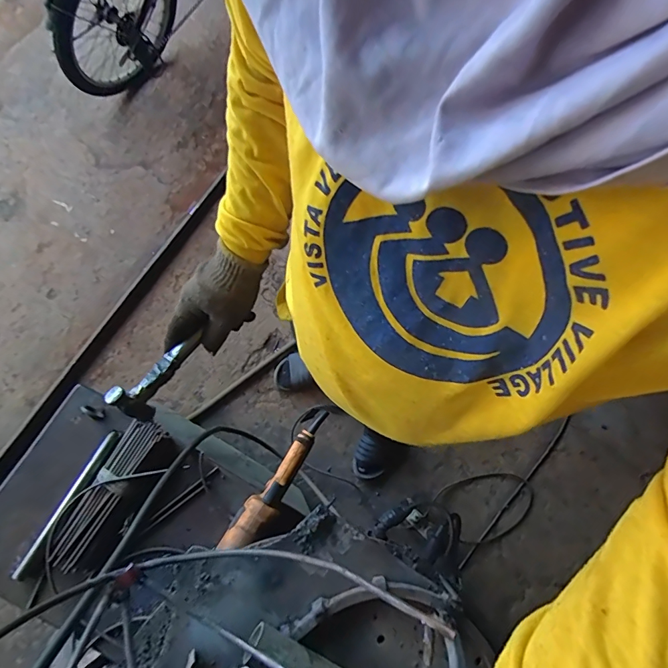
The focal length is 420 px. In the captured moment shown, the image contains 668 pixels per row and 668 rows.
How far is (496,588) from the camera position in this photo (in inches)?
47.49

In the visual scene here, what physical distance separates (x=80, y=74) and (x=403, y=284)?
151.4 cm

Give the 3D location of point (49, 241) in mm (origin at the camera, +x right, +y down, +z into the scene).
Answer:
(-901, -294, 1322)

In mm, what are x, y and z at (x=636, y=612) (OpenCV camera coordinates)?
(151, 140, 209)

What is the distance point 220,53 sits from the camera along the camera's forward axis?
152.7cm

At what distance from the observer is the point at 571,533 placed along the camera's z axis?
128.3 centimetres

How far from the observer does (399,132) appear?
173 mm

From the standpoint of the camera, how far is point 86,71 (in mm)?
1302

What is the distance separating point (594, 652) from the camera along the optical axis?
20.8 cm

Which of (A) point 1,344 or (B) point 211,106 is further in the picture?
(B) point 211,106

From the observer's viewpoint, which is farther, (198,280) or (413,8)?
(198,280)

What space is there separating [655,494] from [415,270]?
7.53 inches

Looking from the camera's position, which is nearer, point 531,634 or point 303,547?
point 531,634

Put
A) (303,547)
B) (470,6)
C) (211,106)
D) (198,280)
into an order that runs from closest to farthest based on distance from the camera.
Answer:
(470,6) → (303,547) → (198,280) → (211,106)

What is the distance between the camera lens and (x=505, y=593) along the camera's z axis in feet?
3.972

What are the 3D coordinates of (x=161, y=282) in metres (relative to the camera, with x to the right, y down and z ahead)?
(-0.535, -0.161, 1.293)

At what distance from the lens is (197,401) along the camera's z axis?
1.227 metres

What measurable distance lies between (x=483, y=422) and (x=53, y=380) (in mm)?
1295

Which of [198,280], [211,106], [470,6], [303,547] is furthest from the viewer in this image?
[211,106]

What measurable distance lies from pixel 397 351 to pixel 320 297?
2.65 inches

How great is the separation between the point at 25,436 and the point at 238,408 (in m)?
0.575

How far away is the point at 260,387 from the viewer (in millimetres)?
1265

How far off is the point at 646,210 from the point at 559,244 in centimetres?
3.6
